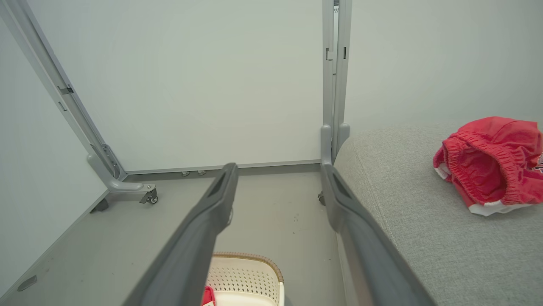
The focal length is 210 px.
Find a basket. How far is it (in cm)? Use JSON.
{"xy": [244, 281], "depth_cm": 51.6}
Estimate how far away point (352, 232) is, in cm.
7.1
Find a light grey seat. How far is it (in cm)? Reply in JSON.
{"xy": [472, 254], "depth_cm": 22.4}
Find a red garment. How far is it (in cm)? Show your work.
Position in the image: (476, 162)
Endpoints: (488, 117), (488, 215)
Apparent size = 215 - 117 = 98 px
True size ~ 12.6 cm
Depth = focal length * true size / apparent size = 210 * 12.6 / 98 = 27.0 cm
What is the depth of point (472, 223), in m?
0.251
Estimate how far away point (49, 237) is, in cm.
65.7
